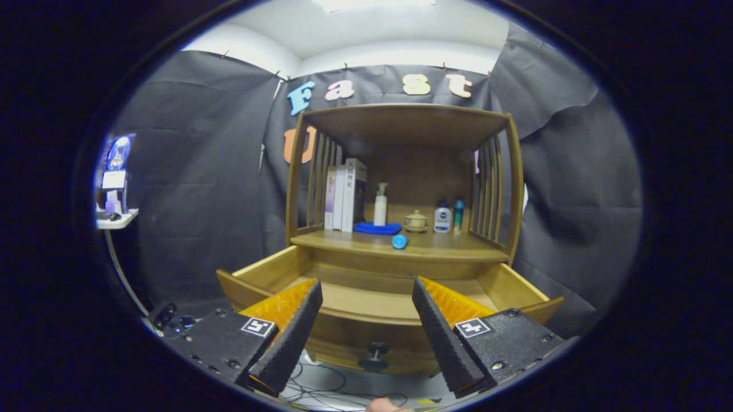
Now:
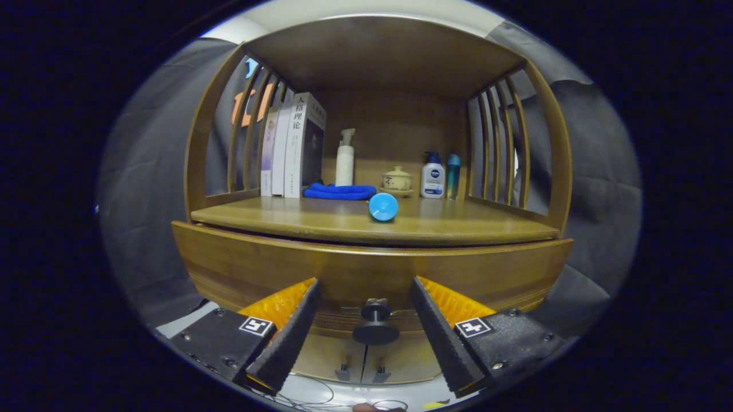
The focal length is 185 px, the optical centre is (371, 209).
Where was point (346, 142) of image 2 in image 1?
[381, 192]
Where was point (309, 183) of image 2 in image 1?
[357, 222]
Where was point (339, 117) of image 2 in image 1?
[376, 171]
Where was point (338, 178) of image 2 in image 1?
[376, 219]
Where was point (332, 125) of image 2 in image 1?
[371, 177]
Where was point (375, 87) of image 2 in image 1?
[401, 146]
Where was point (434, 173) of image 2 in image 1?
[442, 215]
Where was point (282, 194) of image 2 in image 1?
[339, 229]
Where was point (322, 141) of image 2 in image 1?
[365, 190]
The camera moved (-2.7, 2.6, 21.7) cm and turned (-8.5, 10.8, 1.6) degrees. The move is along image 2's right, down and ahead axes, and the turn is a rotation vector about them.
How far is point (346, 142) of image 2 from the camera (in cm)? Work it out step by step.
Match in image 1: (381, 192)
Lens distortion: too large to triangulate
Depth ≈ 45.1 cm
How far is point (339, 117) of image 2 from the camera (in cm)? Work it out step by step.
Match in image 1: (376, 171)
Lens distortion: too large to triangulate
Depth ≈ 45.7 cm
